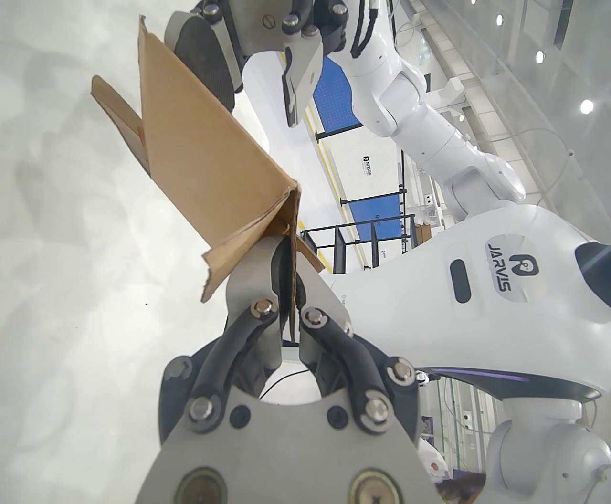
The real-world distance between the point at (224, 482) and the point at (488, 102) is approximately 637.8 cm.
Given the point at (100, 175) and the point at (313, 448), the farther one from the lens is the point at (100, 175).
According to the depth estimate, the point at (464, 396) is 389.9 cm from the camera.
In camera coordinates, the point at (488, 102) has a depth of 412.7 cm.
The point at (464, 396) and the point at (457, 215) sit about 511.4 cm from each other.
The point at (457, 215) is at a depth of 47.8 cm.
